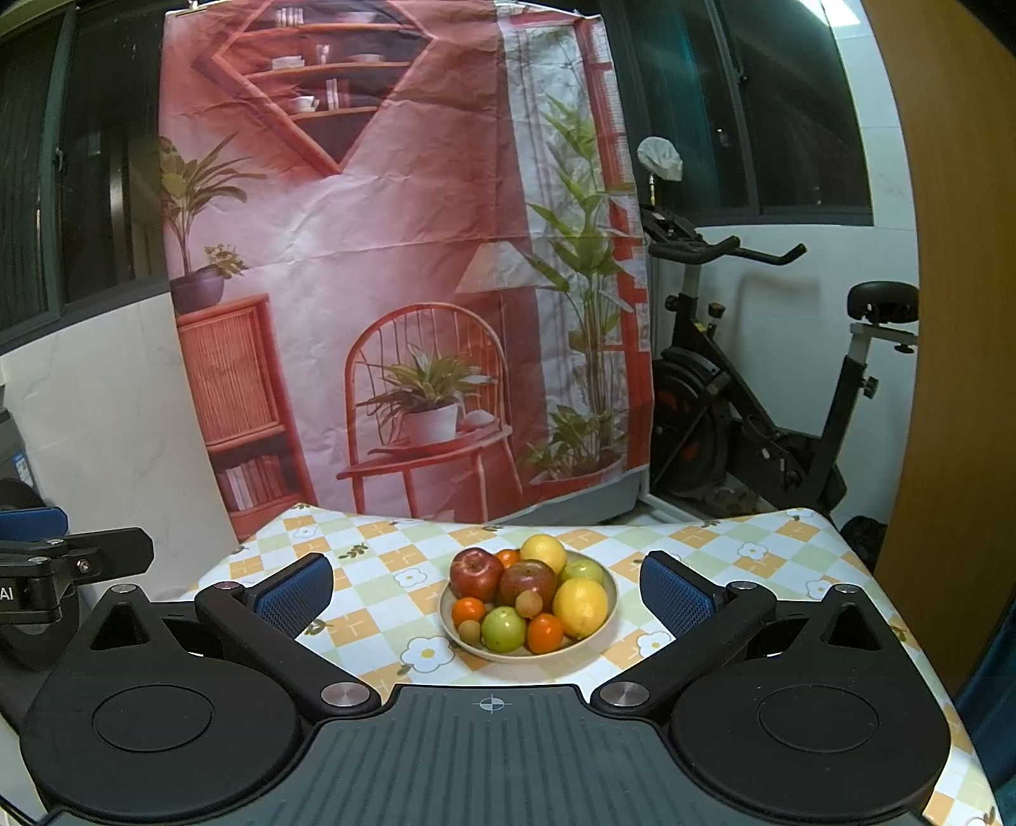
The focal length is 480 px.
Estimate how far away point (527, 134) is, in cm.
103.7
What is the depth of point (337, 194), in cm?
89.2
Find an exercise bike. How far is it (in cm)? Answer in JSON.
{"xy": [714, 428], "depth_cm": 132.8}
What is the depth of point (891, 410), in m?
0.990
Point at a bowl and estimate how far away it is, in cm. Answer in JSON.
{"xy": [601, 635], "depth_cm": 45.3}
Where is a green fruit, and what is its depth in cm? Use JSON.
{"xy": [502, 629], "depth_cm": 43.1}
